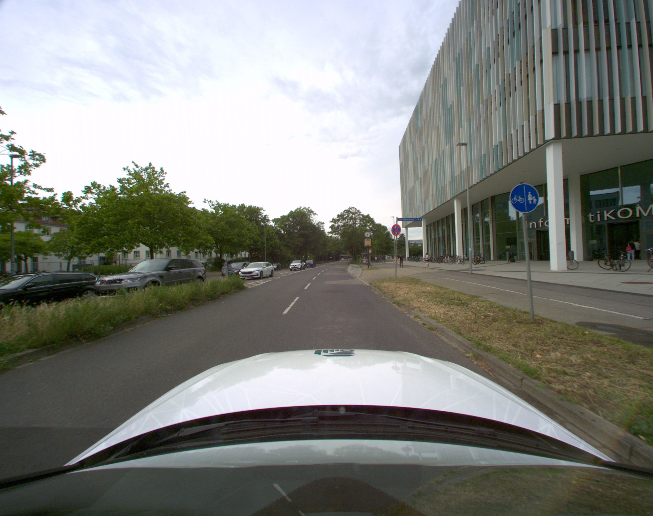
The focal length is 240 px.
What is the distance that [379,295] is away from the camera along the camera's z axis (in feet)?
34.3

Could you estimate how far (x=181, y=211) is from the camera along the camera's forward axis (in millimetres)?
27337

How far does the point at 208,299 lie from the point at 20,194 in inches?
664

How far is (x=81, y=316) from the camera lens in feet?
15.4

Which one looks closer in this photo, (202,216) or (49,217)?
(49,217)

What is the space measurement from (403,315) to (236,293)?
837 centimetres

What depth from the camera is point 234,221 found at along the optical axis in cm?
3959

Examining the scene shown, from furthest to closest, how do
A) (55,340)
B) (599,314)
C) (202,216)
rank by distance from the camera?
(202,216) → (599,314) → (55,340)

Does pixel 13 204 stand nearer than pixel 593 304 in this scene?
No

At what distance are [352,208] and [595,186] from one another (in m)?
47.7

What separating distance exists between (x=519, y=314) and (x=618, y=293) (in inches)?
186

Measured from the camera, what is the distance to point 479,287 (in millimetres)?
10294

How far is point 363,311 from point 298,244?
5601 cm

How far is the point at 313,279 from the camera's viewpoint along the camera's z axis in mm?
19775

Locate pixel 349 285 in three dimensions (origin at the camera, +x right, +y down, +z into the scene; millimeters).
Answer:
(1122, 1749, 14752)

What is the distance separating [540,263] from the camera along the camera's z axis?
22.3 meters

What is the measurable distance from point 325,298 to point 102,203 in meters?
26.2

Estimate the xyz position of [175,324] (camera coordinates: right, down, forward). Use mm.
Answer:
(-3995, 1723, 6274)

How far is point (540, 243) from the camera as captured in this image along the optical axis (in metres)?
25.8

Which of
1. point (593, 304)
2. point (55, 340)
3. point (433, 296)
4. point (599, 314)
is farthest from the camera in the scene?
point (433, 296)

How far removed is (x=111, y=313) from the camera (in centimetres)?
511

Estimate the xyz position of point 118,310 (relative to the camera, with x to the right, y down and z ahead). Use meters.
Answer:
(-4.80, 1.20, 5.53)

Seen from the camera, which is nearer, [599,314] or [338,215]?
[599,314]
